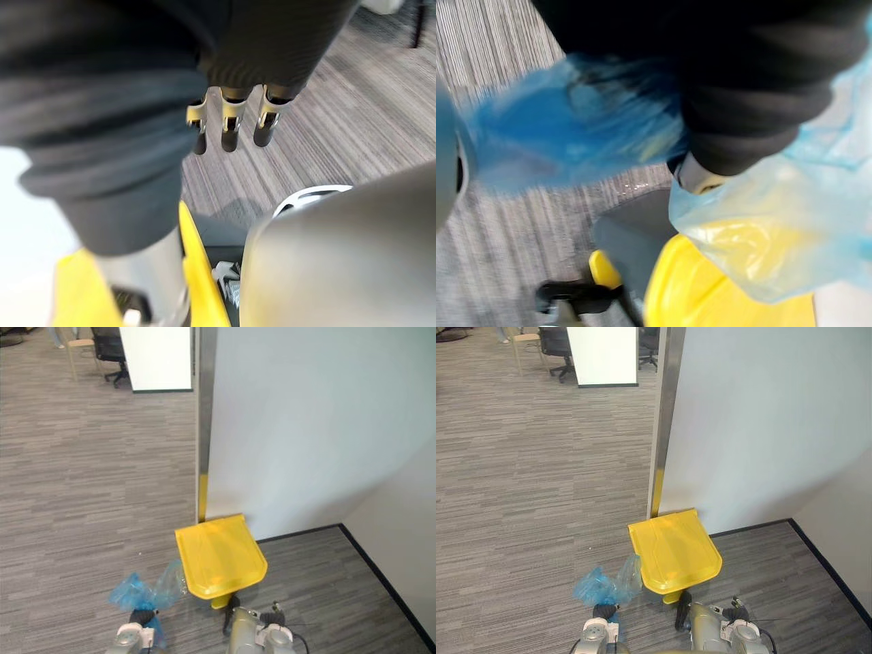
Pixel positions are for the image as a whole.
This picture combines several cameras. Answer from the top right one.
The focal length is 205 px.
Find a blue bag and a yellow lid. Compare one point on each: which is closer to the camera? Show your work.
Blue bag: at (565, 137), depth ≈ 8.1 cm
Yellow lid: at (709, 293), depth ≈ 21.4 cm
Compare the depths: 8.1 < 21.4
Closer to the camera: blue bag
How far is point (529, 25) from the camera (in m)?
0.490
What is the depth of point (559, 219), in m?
0.513
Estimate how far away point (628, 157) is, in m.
0.090
